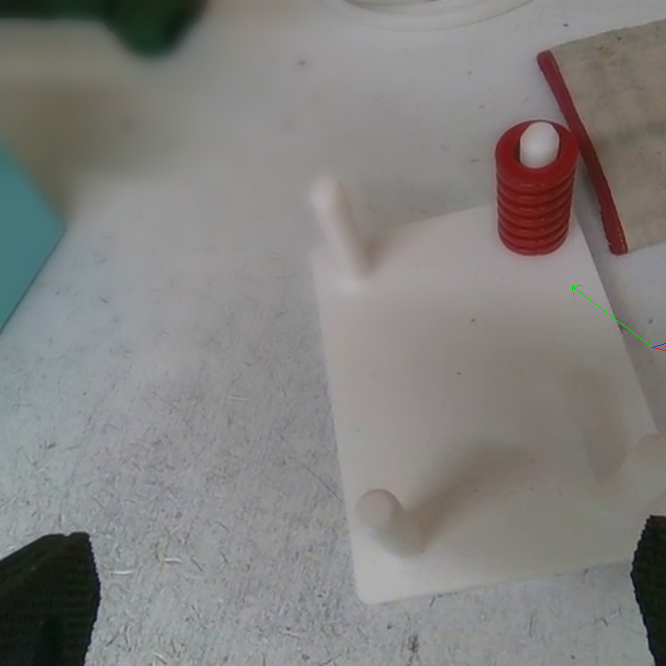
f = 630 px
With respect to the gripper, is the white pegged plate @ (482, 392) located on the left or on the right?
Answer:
right
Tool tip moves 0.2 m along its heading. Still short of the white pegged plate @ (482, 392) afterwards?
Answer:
no
